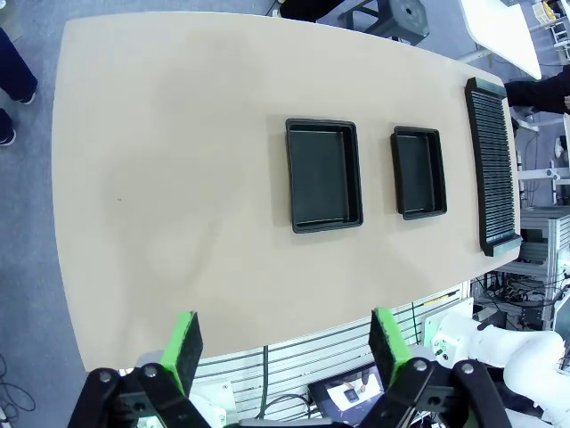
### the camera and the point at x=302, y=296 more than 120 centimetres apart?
No

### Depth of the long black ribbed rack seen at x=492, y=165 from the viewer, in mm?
Approximately 745 millimetres

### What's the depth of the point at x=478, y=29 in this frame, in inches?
Approximately 31 inches

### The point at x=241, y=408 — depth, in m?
Approximately 0.66 metres

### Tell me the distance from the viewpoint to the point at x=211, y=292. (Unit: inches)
Approximately 20 inches

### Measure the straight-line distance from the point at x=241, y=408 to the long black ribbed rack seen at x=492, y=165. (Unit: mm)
Approximately 899 millimetres

